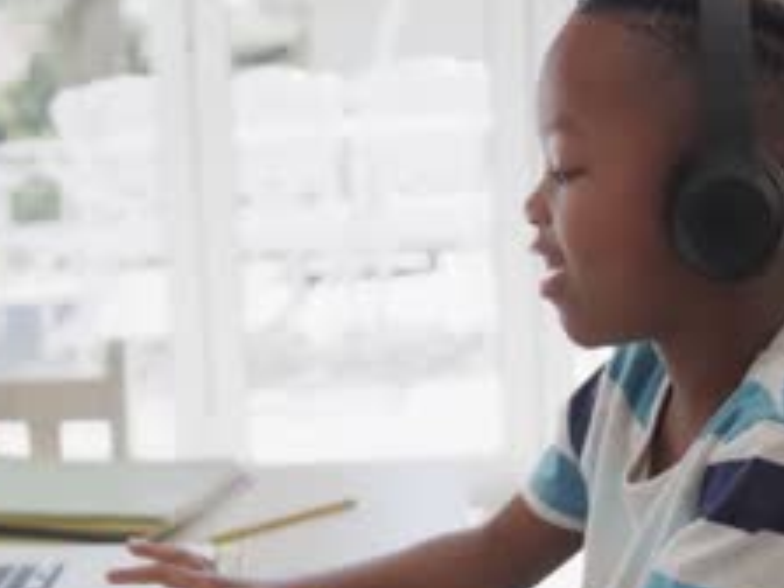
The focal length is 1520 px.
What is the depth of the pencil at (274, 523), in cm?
130.2
